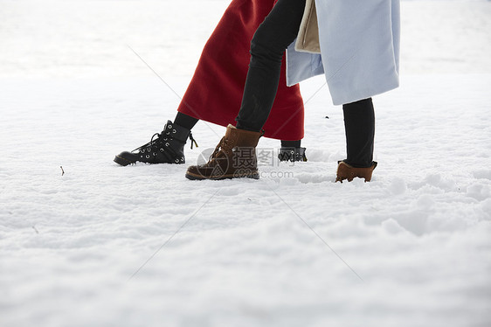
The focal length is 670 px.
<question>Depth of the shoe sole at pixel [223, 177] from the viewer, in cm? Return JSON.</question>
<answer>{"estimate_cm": 248.1}</answer>
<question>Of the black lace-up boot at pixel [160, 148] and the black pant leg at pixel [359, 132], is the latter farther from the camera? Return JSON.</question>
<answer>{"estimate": false}</answer>
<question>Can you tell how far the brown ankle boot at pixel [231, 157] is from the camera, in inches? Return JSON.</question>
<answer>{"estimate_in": 97.6}</answer>
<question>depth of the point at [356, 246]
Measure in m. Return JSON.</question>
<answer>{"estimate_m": 1.872}</answer>
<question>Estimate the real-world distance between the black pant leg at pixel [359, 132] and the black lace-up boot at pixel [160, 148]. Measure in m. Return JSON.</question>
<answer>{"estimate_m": 0.858}</answer>
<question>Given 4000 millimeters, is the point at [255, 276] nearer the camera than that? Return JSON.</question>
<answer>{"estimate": true}</answer>
